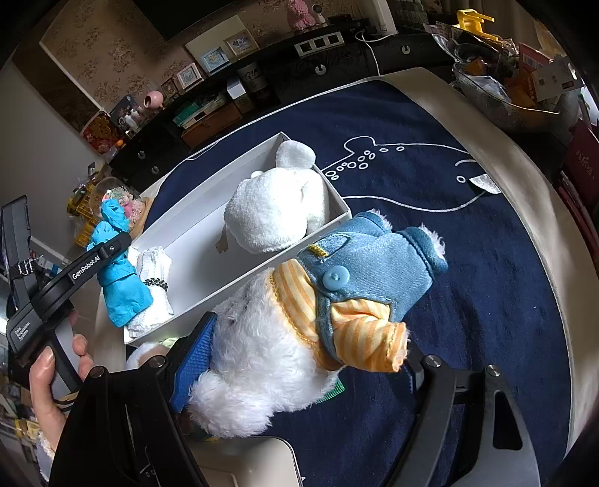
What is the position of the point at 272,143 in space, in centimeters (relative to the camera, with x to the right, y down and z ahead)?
(-2.6, -14.4, 27.6)

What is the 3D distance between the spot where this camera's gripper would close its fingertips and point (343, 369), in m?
0.079

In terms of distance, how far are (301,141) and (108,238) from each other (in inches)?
11.65

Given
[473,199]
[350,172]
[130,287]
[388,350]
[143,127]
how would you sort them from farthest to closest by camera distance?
[143,127], [350,172], [130,287], [473,199], [388,350]

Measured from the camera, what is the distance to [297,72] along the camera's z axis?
84.8 centimetres

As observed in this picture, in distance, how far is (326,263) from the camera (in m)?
0.093

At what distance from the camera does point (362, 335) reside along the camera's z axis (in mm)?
75

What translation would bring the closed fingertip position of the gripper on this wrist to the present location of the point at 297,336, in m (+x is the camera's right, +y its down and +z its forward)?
(0.001, -0.004, -0.043)

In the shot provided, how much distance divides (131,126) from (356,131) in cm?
153.8

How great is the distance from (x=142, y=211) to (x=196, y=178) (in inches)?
6.33

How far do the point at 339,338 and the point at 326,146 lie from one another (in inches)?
11.15

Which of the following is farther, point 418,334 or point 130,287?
point 130,287

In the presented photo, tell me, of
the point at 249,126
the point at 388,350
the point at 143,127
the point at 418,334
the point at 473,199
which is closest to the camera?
the point at 388,350

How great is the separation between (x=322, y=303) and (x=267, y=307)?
2.2 centimetres

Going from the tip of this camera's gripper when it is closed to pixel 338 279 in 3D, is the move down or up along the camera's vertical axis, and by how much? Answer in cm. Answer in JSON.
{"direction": "up", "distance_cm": 2.7}

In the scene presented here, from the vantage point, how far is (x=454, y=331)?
0.142 meters

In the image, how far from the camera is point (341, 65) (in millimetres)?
823

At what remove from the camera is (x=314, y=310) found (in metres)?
0.088

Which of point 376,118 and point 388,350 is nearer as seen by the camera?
point 388,350

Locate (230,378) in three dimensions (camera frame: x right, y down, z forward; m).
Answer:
(-0.027, 0.053, 0.086)

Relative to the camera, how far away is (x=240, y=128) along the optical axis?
43.0 centimetres

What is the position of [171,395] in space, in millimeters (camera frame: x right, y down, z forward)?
(-42, 49, 61)

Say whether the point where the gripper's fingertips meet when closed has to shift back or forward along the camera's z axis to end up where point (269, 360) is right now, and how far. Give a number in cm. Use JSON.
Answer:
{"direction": "back", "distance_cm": 4.6}

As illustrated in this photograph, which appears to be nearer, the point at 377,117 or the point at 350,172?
the point at 350,172

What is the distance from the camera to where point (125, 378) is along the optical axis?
0.062 metres

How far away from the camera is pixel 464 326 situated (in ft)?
0.457

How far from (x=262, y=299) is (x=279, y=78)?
3.816ft
